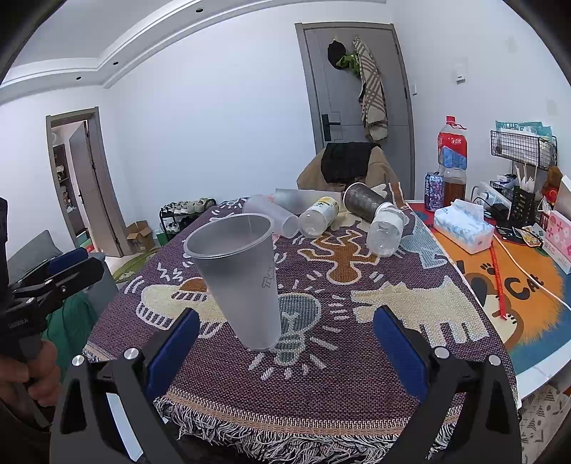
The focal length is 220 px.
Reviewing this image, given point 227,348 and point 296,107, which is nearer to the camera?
point 227,348

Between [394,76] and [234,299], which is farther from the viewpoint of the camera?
[394,76]

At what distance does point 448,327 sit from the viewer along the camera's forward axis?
0.213 meters

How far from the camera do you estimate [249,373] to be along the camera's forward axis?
0.722ft

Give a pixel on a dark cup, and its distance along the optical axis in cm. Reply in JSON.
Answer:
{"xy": [364, 202], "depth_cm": 50.6}

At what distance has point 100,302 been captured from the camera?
44.01 inches

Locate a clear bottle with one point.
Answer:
[385, 231]

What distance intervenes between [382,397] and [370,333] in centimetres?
8.9

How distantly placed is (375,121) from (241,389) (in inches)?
71.89

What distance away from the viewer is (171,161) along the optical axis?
6.478ft

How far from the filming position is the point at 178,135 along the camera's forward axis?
183.2 centimetres

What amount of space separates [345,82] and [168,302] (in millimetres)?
1950

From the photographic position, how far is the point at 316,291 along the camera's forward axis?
0.333 metres

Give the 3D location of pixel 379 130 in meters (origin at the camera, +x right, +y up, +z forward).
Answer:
(0.750, 0.911, 1.461)

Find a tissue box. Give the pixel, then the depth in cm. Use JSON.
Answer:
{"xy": [464, 228], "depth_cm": 34.5}

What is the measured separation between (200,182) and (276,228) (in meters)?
1.854

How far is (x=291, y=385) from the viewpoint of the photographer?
0.656 feet

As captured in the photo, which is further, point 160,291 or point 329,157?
point 329,157

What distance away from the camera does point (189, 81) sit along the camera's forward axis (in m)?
1.548

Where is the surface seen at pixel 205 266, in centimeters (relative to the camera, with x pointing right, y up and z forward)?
(-6.7, -1.9, 17.5)
